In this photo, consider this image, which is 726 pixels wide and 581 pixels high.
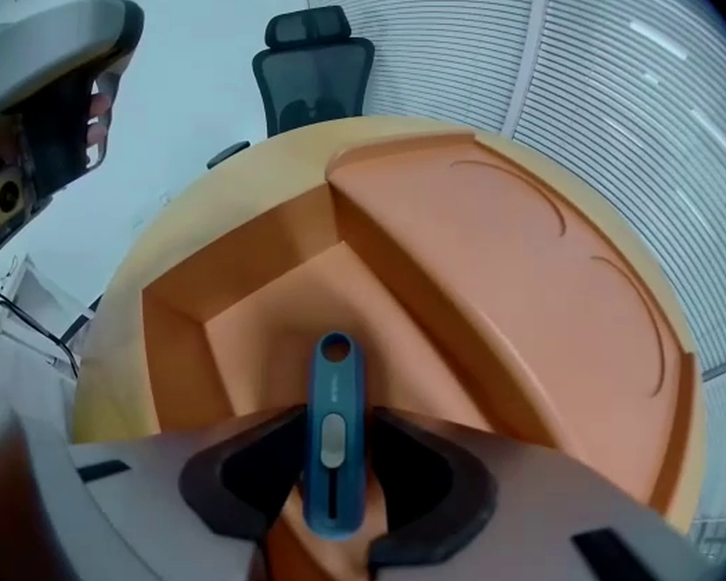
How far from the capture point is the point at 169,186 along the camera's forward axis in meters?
0.88

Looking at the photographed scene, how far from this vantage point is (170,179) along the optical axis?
2.800 feet

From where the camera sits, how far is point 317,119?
2.553 feet

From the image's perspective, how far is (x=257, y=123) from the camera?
928 mm

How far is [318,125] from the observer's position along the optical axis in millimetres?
386
